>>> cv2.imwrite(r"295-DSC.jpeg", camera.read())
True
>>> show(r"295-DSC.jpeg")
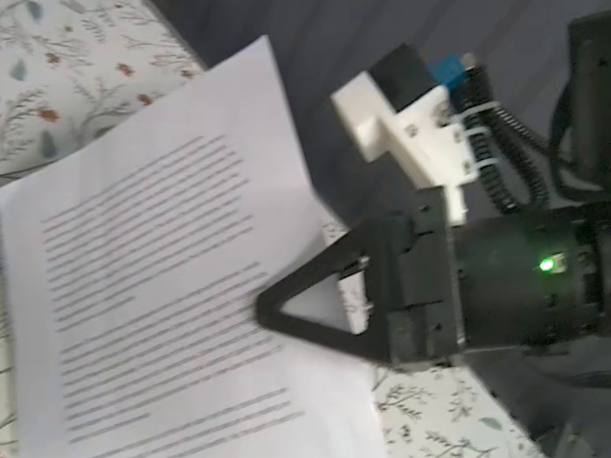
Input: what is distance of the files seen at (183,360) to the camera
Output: 30 centimeters
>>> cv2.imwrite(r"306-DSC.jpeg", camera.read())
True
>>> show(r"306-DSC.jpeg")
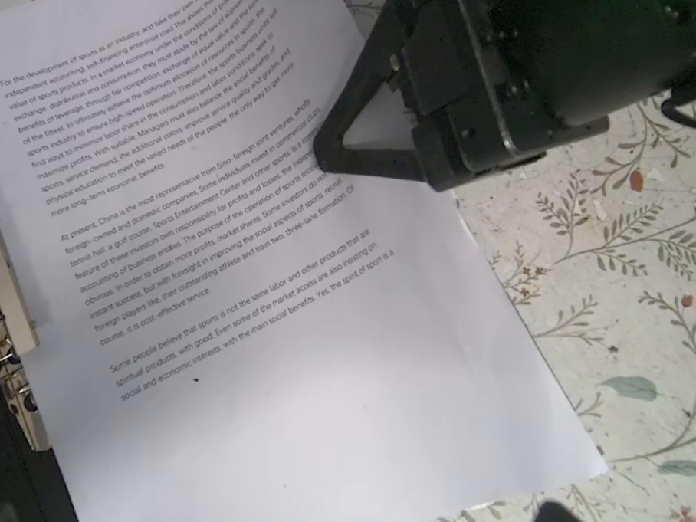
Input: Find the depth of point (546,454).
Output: 26 centimeters
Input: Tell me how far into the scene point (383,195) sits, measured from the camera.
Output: 26 centimeters
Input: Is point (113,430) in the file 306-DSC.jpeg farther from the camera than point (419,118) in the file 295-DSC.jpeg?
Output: no
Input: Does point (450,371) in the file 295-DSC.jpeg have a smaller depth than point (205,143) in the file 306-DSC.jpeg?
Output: no
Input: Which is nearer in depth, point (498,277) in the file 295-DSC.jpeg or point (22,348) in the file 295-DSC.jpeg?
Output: point (498,277) in the file 295-DSC.jpeg
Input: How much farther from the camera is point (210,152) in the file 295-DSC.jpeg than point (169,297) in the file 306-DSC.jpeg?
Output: 10 centimeters
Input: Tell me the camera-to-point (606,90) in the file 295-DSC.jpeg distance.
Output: 22 centimeters
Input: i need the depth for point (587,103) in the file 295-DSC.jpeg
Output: 23 centimeters
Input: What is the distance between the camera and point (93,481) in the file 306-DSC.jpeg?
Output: 22 centimeters
